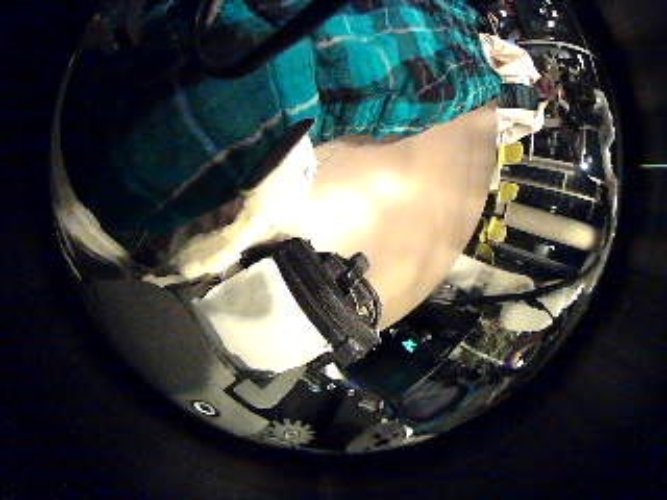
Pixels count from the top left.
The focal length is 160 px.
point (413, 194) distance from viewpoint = 13 cm
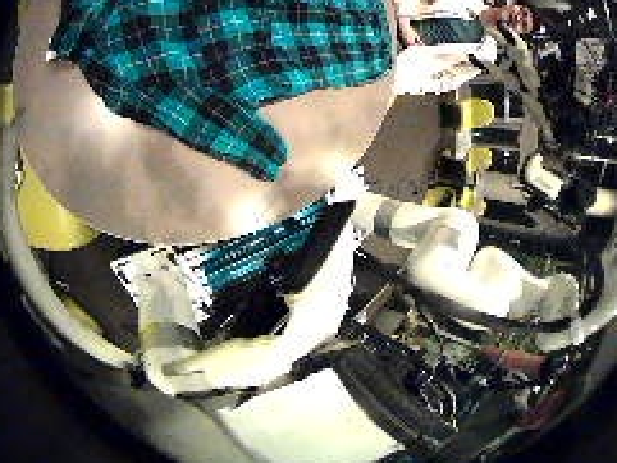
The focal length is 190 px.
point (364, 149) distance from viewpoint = 40 cm
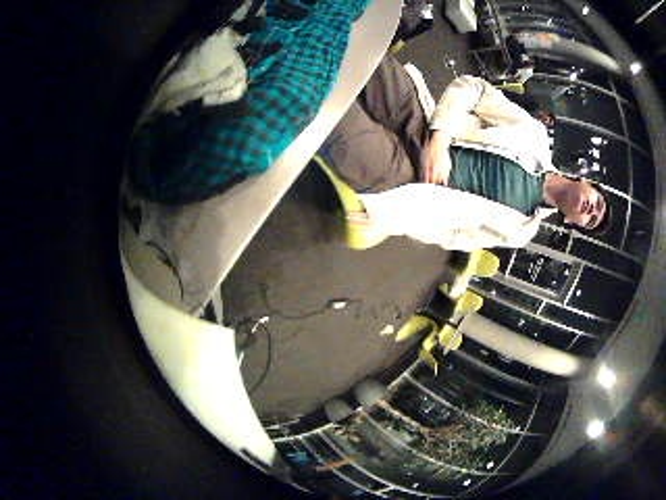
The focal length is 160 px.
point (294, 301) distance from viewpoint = 83 cm
